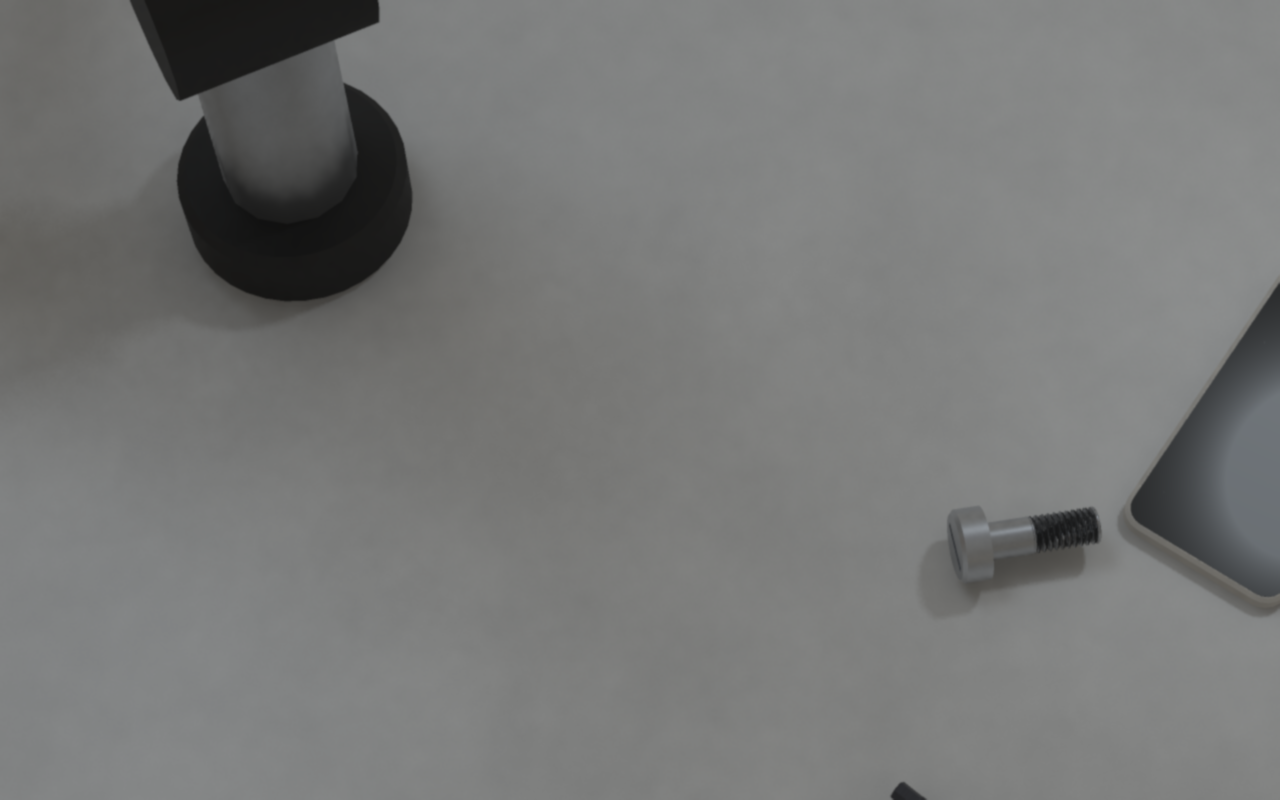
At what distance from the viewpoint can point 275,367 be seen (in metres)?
1.060

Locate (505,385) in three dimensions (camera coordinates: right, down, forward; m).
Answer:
(-0.057, -0.006, 1.055)

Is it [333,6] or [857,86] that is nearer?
[333,6]

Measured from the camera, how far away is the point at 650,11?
1142 mm

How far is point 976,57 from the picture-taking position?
1.129m

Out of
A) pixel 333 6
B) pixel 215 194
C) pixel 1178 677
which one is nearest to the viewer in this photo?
pixel 333 6

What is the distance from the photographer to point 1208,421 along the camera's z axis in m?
1.034

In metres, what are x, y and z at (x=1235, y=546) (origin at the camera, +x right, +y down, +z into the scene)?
(0.243, 0.060, 1.008)

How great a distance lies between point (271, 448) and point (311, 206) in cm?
10.4

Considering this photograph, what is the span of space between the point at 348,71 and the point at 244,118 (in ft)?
0.504

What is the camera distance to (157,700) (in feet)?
3.253

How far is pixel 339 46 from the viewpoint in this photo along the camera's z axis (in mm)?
1135

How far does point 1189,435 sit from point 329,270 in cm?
36.9

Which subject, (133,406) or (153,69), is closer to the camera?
(133,406)

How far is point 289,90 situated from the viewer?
969mm

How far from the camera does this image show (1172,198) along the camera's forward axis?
109.3cm

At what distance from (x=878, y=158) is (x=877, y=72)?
0.152 ft
